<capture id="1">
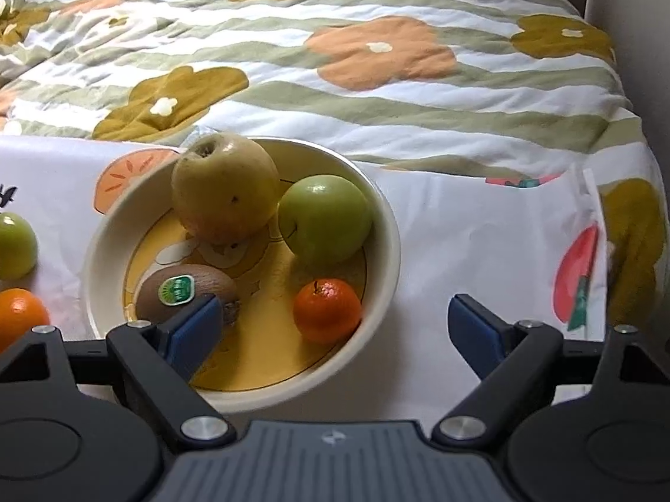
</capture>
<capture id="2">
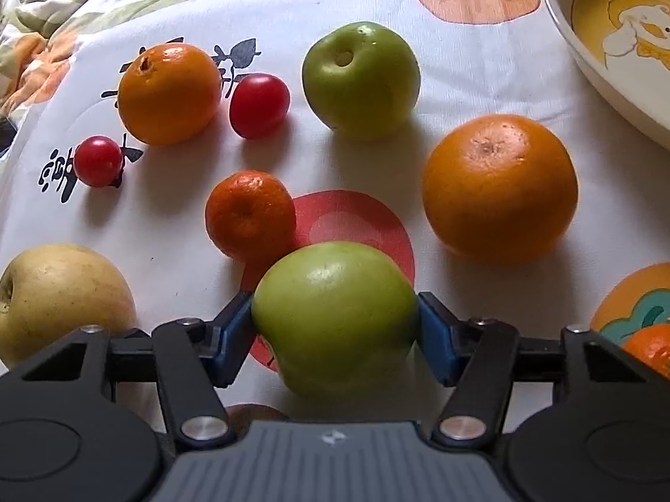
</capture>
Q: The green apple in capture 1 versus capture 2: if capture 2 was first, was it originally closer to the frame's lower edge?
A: no
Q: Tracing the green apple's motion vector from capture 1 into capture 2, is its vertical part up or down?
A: up
